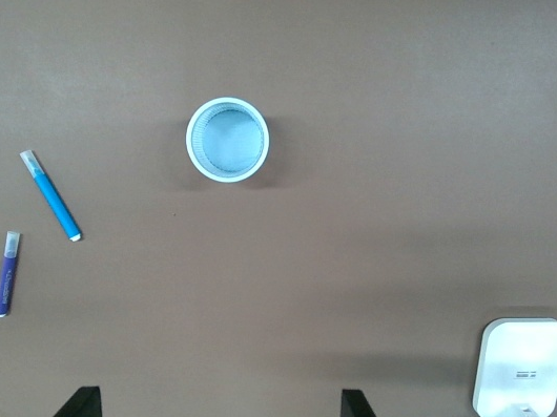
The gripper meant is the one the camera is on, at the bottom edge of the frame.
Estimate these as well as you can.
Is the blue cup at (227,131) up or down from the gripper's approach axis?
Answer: Shift up.
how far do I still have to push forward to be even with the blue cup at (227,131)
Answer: 388 millimeters ahead.
